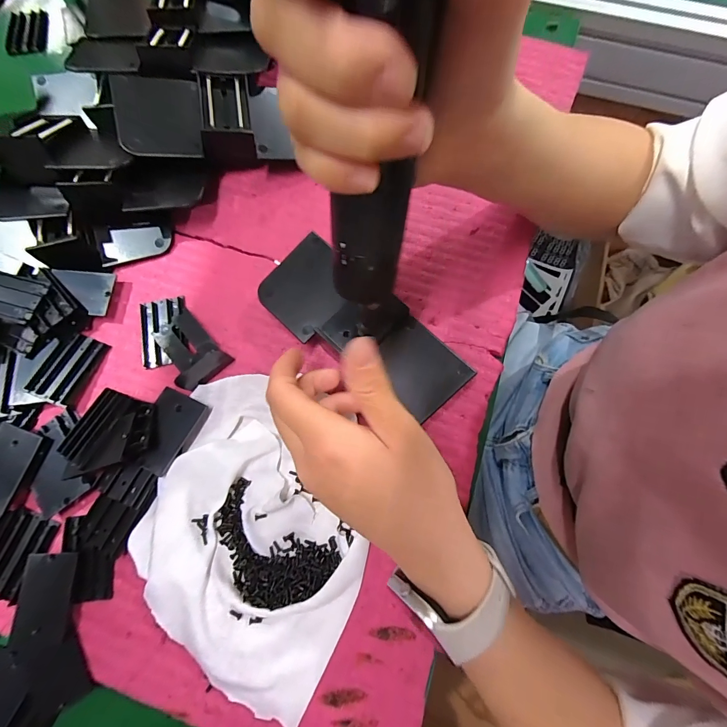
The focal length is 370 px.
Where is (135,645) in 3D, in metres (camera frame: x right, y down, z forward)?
(-0.150, 0.186, 0.242)

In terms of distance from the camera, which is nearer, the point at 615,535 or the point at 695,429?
the point at 695,429

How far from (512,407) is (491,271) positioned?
0.707 ft

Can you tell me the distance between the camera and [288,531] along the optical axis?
25.4cm

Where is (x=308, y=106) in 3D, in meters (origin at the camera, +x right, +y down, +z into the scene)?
(-0.017, -0.079, 0.113)

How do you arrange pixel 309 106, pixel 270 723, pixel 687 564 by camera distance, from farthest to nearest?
pixel 270 723 > pixel 687 564 > pixel 309 106

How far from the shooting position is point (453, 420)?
0.27 metres

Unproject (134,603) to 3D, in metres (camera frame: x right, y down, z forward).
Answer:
(-0.154, 0.161, 0.247)

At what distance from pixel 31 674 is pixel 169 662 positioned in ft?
0.28

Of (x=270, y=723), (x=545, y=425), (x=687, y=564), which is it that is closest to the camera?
(x=687, y=564)

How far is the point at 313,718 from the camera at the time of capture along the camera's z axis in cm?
23.1

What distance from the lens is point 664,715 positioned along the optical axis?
212 millimetres

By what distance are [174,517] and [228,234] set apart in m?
0.22

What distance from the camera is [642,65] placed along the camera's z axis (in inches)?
15.72

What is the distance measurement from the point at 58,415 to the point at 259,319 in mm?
165

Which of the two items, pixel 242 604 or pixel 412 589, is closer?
pixel 412 589

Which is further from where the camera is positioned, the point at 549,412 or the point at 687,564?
the point at 549,412

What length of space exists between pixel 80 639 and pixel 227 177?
1.177 ft

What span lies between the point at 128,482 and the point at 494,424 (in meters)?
0.39

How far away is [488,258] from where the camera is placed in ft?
0.99

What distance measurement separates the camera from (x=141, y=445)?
24.2 cm

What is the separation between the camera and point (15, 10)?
385 millimetres

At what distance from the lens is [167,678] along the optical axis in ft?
0.79
